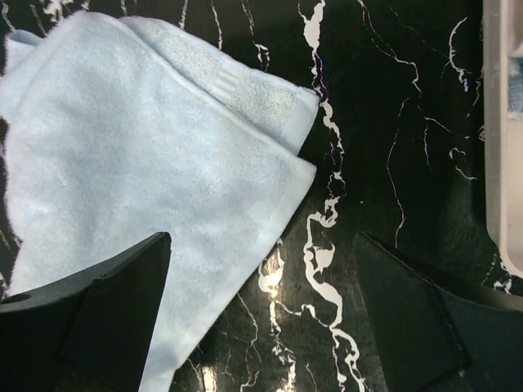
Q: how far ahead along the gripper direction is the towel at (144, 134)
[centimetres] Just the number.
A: 10.8
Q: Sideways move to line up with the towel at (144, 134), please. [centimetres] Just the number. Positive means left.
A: 8.7
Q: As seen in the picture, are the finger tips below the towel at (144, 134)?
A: yes
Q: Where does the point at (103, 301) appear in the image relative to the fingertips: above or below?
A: below
